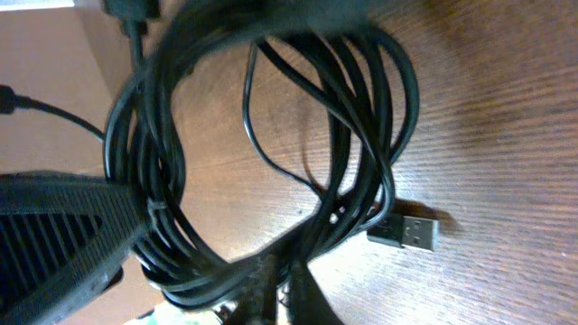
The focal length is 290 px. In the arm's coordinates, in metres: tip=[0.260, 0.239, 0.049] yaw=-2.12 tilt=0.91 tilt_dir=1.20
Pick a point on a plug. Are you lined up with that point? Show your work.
Plug: pixel (402, 231)
Spot straight below the gripper: (358, 221)
Gap right in the image ~ 0.008 m
Gap up in the image ~ -0.011 m
Image right, in the arm's axes = (cos(yaw), sin(yaw)) = (cos(-2.12), sin(-2.12)) = (-0.522, -0.853)
Image up, in the arm's axes = (-sin(yaw), cos(yaw)) = (0.853, -0.522)
Move = gap right * image right + gap up * image up = 0.008 * (-0.522, -0.853) + (-0.011) * (0.853, -0.522) = (-0.014, -0.001) m
Target = tip + move = (0.260, 0.239) + (-0.014, -0.001) = (0.246, 0.238) m
Length of the move = sqrt((-0.014)**2 + (-0.001)**2) = 0.014 m
Lined up (within 0.02 m)? 0.014 < 0.02, so yes
